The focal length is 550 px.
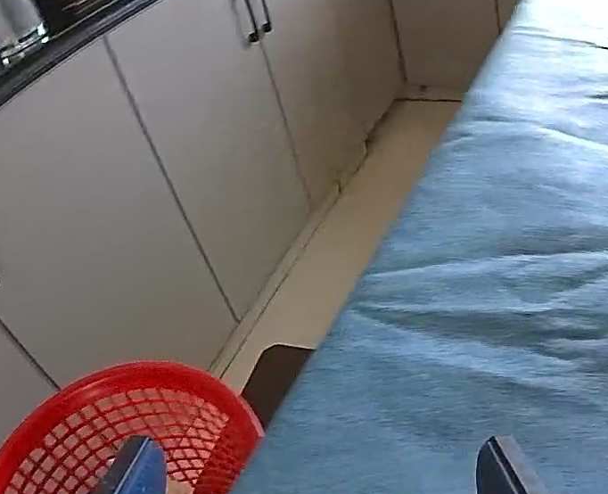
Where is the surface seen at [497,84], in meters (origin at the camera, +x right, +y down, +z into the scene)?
(0.133, -0.115, 0.354)

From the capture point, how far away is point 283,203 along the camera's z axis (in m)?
1.289

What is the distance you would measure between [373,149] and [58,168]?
3.689 ft

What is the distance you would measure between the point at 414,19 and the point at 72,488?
5.631 ft

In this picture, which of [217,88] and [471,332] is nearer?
[471,332]

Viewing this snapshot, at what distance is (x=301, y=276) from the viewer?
4.364 feet

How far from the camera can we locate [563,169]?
26.8cm

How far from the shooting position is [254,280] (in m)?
1.227

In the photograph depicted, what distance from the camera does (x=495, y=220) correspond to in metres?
0.250

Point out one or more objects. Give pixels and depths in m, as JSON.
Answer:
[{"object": "red basket", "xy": [77, 465], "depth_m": 0.343}]

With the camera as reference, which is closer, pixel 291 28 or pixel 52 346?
pixel 52 346

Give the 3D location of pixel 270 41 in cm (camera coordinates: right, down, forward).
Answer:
(-7.5, -45.6, 115.5)

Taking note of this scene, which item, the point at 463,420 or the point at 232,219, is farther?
the point at 232,219

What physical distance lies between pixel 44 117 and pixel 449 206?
2.101 ft

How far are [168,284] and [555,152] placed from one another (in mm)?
810

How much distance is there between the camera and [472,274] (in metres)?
0.229

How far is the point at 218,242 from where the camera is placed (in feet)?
3.614

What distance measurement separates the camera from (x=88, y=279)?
81.5 cm
